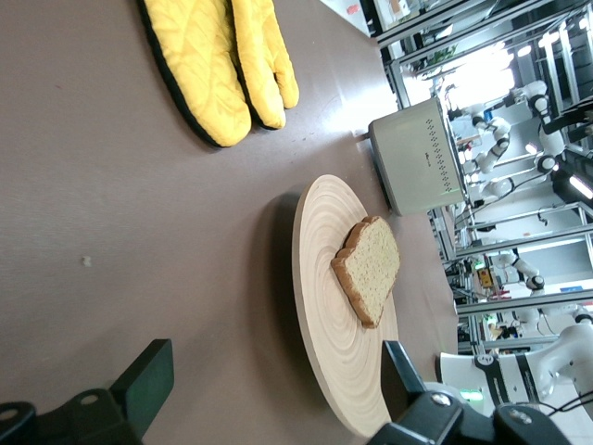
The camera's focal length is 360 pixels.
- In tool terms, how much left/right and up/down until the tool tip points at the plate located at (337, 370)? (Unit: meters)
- right 0.051 m / down 0.111 m
